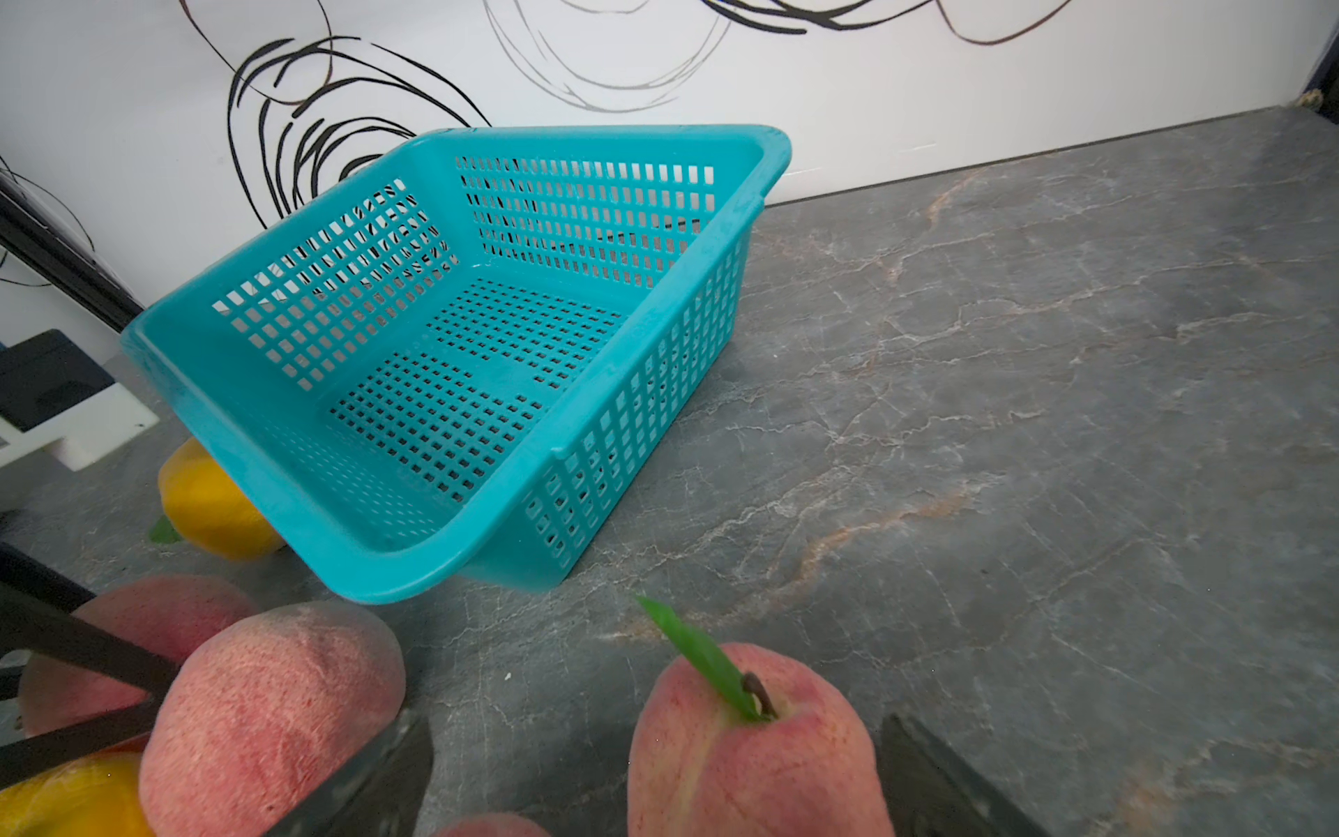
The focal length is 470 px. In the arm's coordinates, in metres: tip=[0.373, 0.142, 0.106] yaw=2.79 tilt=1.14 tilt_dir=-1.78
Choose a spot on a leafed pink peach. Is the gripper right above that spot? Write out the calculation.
Leafed pink peach: pixel (754, 755)
Where the gripper would land: (700, 713)
Gap right in the image ≈ 0.014 m
Gap up in the image ≈ -0.009 m
Image right, in the arm's axes = (cos(yaw), sin(yaw)) = (cos(2.79), sin(2.79)) = (-0.939, 0.344)
Image up, in the arm's axes = (-sin(yaw), cos(yaw)) = (-0.344, -0.939)
Move = gap right × image right + gap up × image up = 0.014 × (-0.939, 0.344) + (-0.009) × (-0.344, -0.939) = (-0.010, 0.013) m
Target = tip + move = (0.373, 0.142) + (-0.010, 0.013) = (0.363, 0.155) m
Length of the move = √((-0.010)² + 0.013²) = 0.016 m
Lined up (within 0.02 m)? 0.016 < 0.02, so yes
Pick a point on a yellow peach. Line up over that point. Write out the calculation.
Yellow peach: pixel (210, 507)
Where the gripper would land: (700, 713)
Gap right in the image ≈ -0.266 m
Gap up in the image ≈ 0.097 m
Image right, in the arm's axes = (cos(yaw), sin(yaw)) = (cos(2.79), sin(2.79)) = (-0.939, 0.344)
Image up, in the arm's axes = (-sin(yaw), cos(yaw)) = (-0.344, -0.939)
Move = gap right × image right + gap up × image up = -0.266 × (-0.939, 0.344) + 0.097 × (-0.344, -0.939) = (0.216, -0.183) m
Target = tip + move = (0.373, 0.142) + (0.216, -0.183) = (0.589, -0.041) m
Length of the move = √(0.216² + (-0.183)²) = 0.283 m
Lined up before moving (within 0.02 m)? 0.283 ≥ 0.02, so no
